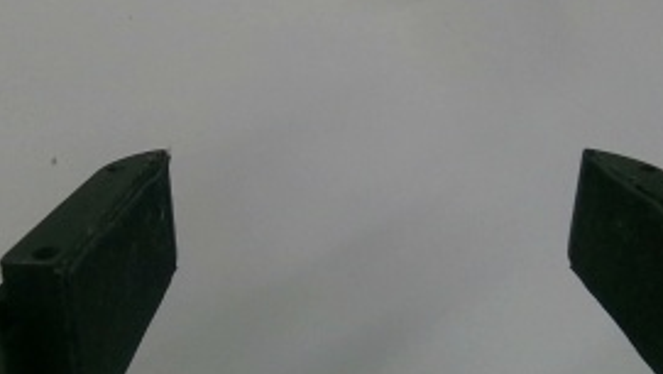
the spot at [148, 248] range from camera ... 0.09m.
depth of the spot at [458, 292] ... 0.19m.
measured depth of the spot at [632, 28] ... 0.27m.
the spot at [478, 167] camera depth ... 0.22m.
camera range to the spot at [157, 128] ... 0.22m.
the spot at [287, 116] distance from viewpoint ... 0.23m.
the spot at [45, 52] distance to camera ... 0.25m.
